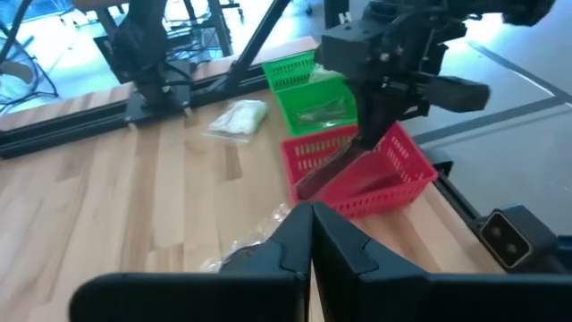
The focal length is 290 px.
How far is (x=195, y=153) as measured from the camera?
47.1cm

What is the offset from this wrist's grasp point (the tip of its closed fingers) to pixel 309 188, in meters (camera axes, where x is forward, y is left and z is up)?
(0.205, -0.013, -0.008)

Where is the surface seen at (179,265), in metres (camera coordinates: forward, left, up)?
(0.337, 0.127, -0.118)

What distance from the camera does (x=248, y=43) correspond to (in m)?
0.516

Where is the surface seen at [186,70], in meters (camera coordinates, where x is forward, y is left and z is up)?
(0.623, 0.220, 0.202)

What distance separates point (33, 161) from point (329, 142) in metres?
0.541

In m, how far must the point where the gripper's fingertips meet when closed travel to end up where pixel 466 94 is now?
0.190

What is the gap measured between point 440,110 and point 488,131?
28.3cm

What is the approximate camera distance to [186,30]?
2549mm

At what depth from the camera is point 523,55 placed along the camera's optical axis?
197.5 centimetres

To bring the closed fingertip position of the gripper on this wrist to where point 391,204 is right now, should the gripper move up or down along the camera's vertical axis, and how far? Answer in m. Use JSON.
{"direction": "down", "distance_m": 0.027}

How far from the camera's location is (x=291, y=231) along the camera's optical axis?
78 millimetres

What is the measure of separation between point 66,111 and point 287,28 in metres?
2.628

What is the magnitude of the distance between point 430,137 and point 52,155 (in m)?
1.635

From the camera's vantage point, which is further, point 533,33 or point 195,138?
point 533,33

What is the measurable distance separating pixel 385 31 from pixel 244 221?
0.855ft

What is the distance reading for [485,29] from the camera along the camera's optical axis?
2312mm

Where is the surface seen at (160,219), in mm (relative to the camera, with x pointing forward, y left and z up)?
(388, 172, -75)

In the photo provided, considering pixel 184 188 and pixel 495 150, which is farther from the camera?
pixel 495 150

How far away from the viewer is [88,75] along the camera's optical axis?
9.014 ft

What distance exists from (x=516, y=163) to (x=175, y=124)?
1.568 meters

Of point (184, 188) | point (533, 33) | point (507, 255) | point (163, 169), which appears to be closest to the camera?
point (507, 255)

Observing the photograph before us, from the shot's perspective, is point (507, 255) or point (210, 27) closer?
point (507, 255)

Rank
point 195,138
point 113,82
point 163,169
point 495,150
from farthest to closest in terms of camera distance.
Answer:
point 113,82 → point 495,150 → point 195,138 → point 163,169

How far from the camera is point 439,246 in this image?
1.002ft

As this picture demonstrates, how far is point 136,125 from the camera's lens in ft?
1.790

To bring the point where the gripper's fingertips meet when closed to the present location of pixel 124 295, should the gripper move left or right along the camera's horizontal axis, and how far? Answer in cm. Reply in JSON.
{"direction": "left", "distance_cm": 3.0}
